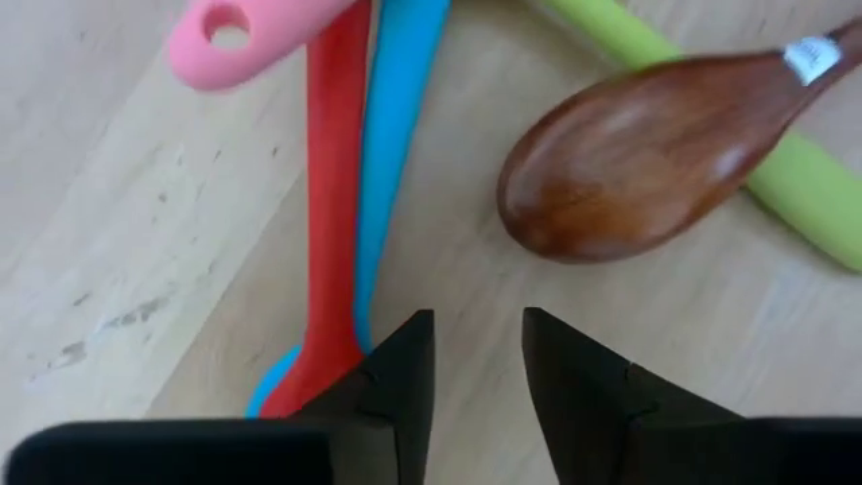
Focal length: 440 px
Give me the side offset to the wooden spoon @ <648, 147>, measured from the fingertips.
Best guess: 1.4 in to the right.
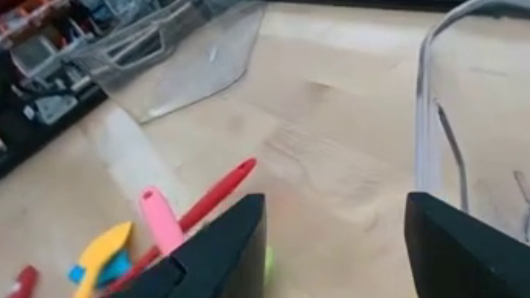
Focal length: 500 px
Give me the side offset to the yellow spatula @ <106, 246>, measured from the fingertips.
Best guess: 5.8 in to the left.
